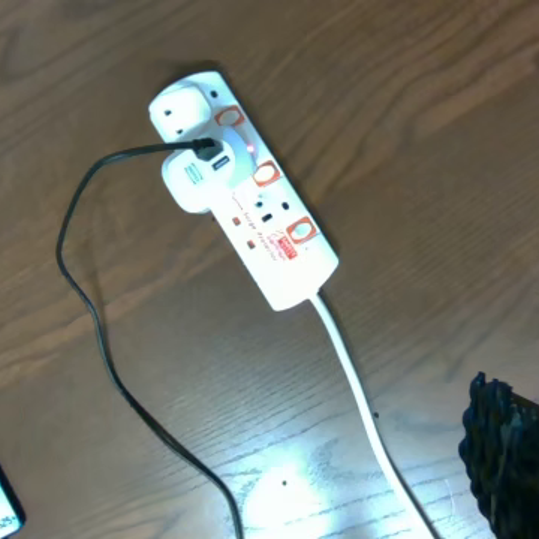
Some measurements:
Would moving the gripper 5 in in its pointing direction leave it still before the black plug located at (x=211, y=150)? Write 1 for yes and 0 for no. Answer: 1
